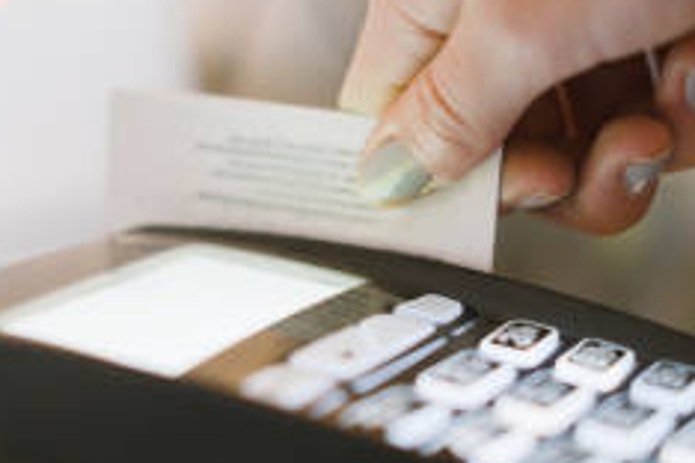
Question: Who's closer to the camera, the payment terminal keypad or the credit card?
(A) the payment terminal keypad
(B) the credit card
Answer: A

